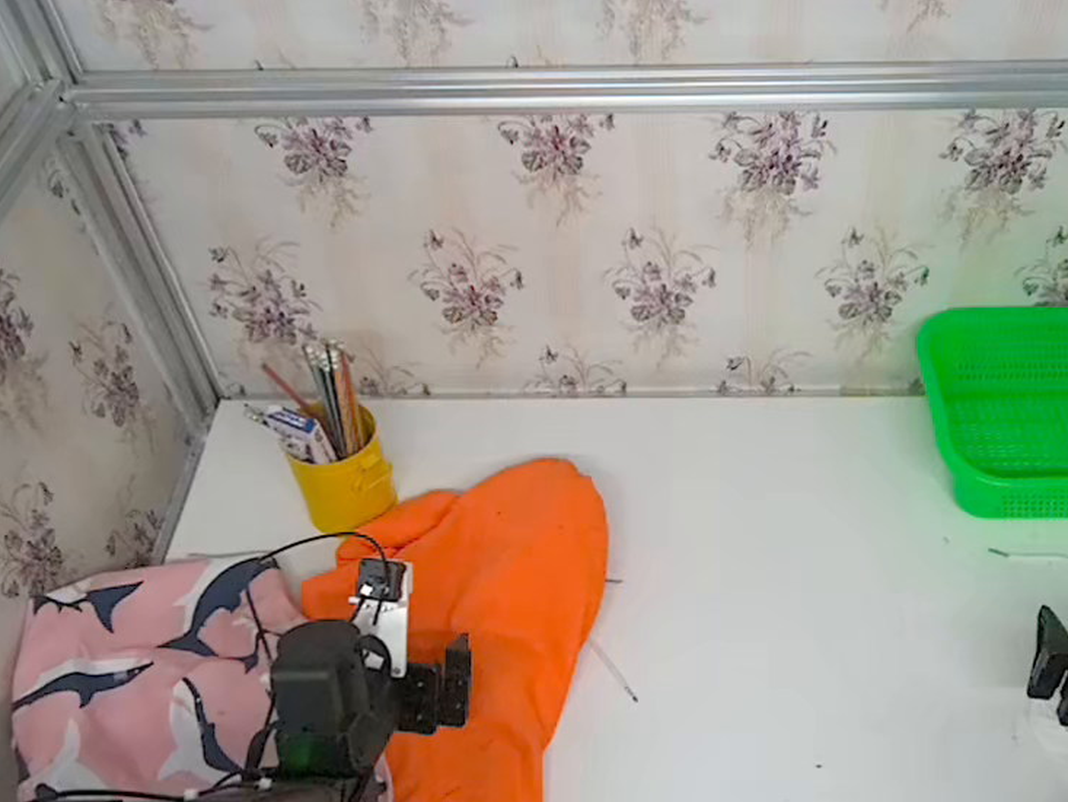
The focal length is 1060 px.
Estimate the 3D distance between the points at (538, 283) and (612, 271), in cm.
8.3
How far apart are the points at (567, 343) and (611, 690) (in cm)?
43.0
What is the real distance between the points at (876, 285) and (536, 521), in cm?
46.0
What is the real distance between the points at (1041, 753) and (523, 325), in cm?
70.0
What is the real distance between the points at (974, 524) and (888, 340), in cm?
24.1
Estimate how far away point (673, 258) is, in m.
1.15
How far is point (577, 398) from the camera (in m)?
1.26
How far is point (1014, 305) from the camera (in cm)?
118.7
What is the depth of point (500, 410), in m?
1.26
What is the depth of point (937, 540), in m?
1.11
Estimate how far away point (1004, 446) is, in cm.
118.8
